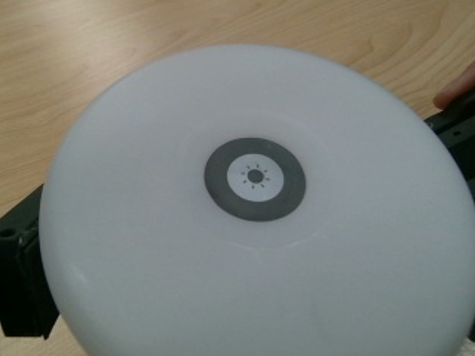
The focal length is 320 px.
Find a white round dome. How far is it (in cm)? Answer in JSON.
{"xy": [260, 223], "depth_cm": 6.1}
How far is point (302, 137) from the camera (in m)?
0.07
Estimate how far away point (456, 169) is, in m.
0.07
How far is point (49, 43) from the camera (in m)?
0.28
